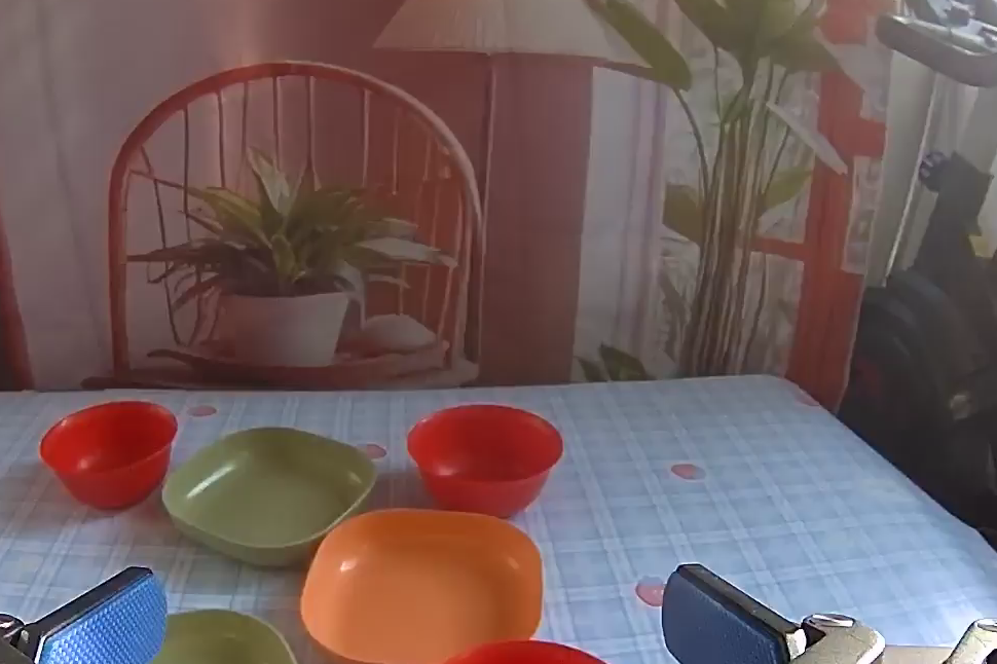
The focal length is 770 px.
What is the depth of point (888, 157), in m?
0.81
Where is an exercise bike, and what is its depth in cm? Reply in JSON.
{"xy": [937, 394], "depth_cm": 81.8}
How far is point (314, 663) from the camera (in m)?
0.44
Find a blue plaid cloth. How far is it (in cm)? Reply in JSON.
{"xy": [737, 478], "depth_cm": 60.3}
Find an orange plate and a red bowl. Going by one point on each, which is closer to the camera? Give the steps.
Orange plate: pixel (406, 589), depth: about 49.4 cm
Red bowl: pixel (480, 459), depth: about 61.7 cm
Comparison: 49.4 < 61.7
Closer to the camera: orange plate
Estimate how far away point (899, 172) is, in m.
0.83
